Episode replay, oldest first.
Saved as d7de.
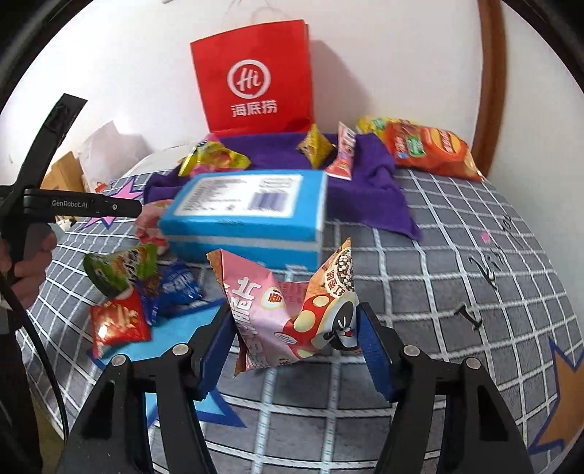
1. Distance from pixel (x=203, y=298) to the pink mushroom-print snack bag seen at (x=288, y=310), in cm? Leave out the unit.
12
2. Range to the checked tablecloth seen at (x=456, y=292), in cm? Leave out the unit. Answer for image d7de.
16
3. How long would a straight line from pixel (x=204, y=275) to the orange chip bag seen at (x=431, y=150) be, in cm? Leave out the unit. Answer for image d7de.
39
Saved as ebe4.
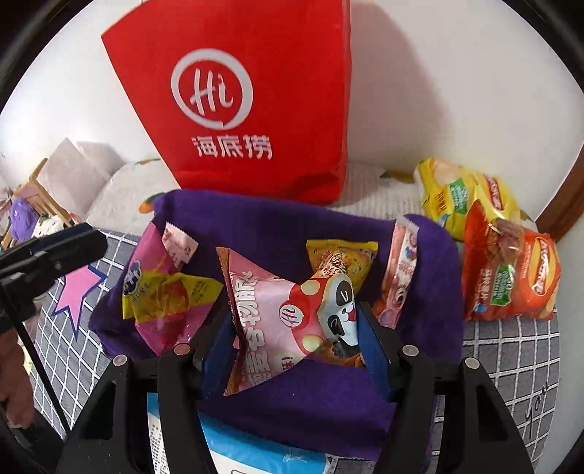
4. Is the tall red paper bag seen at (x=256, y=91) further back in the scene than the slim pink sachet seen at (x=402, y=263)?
no
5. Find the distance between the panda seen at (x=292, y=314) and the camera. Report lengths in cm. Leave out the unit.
10
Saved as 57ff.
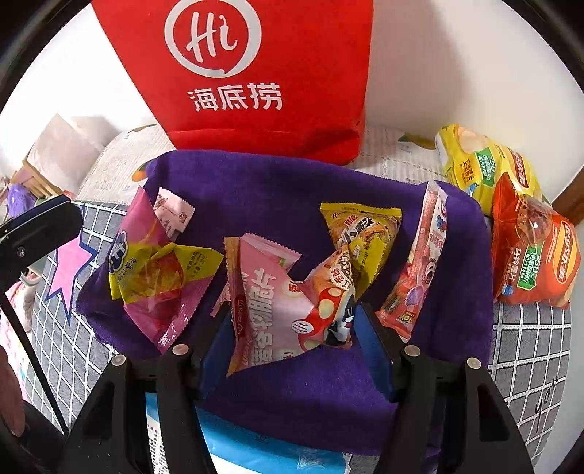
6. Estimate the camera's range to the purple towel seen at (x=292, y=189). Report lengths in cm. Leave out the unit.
20
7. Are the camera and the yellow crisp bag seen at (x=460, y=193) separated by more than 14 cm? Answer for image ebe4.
yes
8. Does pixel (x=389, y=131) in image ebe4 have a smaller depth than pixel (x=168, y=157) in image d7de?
yes
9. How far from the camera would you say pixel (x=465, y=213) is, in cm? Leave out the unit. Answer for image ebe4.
19
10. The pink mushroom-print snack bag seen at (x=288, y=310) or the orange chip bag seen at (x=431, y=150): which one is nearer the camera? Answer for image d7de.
pink mushroom-print snack bag
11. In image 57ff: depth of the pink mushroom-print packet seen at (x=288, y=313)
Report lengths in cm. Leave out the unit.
9
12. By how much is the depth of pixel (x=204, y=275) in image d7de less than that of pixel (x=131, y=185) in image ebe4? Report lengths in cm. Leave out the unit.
14
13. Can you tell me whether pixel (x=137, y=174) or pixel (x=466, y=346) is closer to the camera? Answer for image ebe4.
pixel (x=466, y=346)
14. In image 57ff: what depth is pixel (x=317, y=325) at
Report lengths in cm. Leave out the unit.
9
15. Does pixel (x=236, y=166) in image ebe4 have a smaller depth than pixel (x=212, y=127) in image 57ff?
no
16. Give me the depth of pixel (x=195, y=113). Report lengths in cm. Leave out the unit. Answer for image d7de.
48
